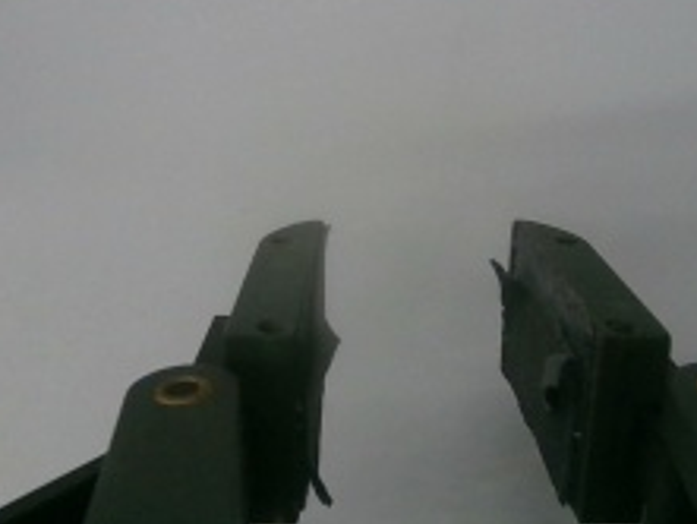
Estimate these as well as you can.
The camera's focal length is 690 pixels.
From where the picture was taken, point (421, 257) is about 150 mm away.
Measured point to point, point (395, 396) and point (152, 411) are 75 mm apart.
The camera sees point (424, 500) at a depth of 124 mm.
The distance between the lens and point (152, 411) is 68 mm.
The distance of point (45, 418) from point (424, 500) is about 94 mm.
